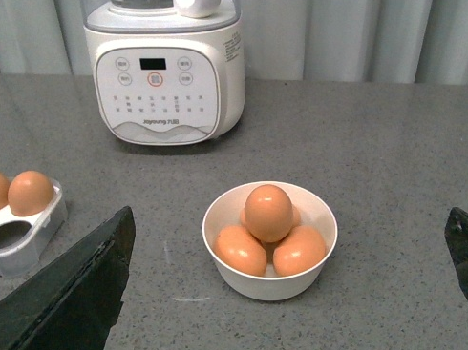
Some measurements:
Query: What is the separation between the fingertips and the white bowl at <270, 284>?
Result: Approx. 224 millimetres.
